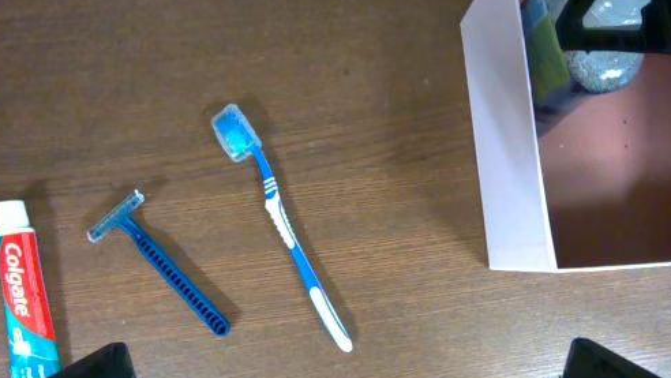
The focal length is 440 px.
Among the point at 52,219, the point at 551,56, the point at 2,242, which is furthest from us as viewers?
the point at 52,219

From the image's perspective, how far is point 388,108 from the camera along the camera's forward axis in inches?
13.12

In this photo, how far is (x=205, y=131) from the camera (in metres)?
0.33

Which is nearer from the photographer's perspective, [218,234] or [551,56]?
[551,56]

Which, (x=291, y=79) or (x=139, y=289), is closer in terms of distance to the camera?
(x=139, y=289)

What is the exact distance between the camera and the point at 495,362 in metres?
0.30

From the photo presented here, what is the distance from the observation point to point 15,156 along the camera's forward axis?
0.32m

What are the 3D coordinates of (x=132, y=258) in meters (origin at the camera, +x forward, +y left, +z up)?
(0.311, 0.141, -0.049)

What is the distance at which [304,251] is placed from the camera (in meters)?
0.31

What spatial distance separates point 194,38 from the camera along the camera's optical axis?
1.117 ft

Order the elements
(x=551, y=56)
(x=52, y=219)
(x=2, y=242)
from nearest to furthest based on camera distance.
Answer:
(x=551, y=56) < (x=2, y=242) < (x=52, y=219)

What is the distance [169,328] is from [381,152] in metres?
0.19

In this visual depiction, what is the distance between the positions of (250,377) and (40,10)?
1.018 feet

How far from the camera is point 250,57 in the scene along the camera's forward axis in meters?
0.34

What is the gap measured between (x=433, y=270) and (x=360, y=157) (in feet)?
0.32

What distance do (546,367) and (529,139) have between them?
0.17 m

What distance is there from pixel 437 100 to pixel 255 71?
0.14 metres

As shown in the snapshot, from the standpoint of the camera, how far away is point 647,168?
1.071 feet

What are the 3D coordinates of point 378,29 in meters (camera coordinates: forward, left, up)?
(0.345, -0.033, 0.122)

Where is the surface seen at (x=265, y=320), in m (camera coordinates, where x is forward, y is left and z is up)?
(0.305, 0.048, -0.091)

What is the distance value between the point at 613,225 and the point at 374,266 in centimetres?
18.1

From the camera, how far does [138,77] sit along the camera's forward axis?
335 millimetres

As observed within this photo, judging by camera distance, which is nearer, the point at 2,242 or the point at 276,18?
the point at 2,242
